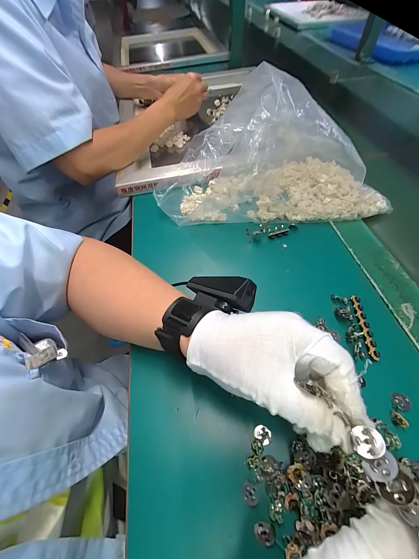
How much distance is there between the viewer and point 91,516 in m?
0.22

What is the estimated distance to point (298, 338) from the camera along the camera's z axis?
0.16 metres

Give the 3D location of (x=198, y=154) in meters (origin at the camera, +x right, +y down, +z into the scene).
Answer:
(-0.019, -0.216, 0.418)

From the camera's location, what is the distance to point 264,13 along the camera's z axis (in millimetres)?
1551

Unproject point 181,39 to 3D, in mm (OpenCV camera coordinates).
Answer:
(-138, -1172, 1178)

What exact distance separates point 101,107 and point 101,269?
45.9 centimetres

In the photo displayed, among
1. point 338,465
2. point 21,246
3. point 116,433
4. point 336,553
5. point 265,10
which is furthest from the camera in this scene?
point 265,10

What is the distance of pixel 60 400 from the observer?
20.6 centimetres

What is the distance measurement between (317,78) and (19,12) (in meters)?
0.86

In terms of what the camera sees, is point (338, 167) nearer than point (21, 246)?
No

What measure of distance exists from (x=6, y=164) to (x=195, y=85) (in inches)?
15.98

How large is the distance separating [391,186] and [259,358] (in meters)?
0.60

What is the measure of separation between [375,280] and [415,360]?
0.332 feet

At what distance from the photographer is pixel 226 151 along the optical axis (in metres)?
0.41

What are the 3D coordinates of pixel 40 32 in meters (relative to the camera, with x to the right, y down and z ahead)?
(-0.248, -0.362, 0.354)

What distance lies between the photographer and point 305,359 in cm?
15.8

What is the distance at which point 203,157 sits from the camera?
16.48 inches

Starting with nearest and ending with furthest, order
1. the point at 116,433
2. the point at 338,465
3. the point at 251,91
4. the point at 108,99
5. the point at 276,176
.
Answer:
the point at 338,465 < the point at 116,433 < the point at 251,91 < the point at 276,176 < the point at 108,99

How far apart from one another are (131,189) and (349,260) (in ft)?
1.22

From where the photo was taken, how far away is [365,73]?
0.83m

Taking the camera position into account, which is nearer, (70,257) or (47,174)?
(70,257)

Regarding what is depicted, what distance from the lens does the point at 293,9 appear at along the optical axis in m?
1.55

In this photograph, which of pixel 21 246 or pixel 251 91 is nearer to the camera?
pixel 21 246
